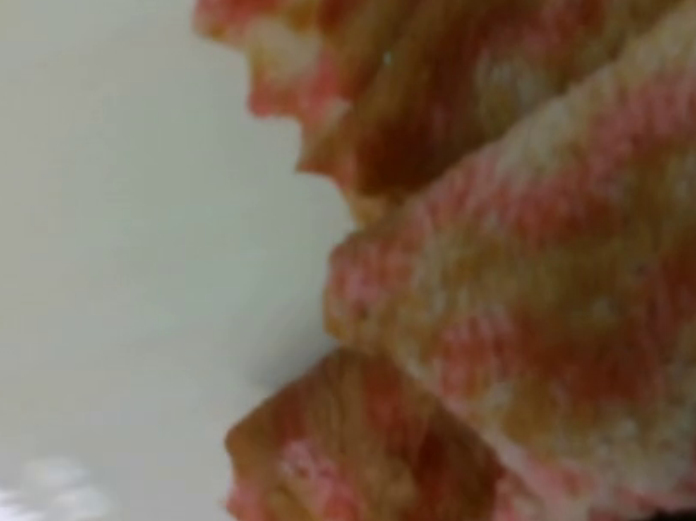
Query: Give me the range from the camera to point [91, 191].
Result: ~19.1 cm
Query: Depth reading at point [179, 65]?
Result: ~18.3 cm
Query: please estimate depth for point [211, 302]
Result: ~19.0 cm
Query: How far is point [66, 239] from where the picture was taken?
Result: ~19.4 cm
Query: Work out how far point [33, 199] is from the camera's viewpoint.
Result: ~19.4 cm
Query: Give me the depth of point [67, 62].
Result: ~18.8 cm
